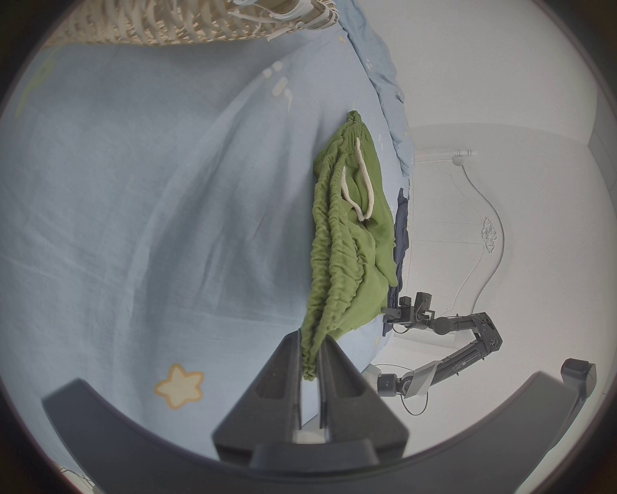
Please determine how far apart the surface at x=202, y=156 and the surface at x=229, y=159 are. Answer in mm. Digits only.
19

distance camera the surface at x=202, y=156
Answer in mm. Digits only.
80

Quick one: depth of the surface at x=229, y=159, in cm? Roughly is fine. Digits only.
10

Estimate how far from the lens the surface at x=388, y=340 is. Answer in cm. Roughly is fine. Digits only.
79

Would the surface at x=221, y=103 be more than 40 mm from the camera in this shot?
Yep

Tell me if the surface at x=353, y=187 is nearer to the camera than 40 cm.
Yep

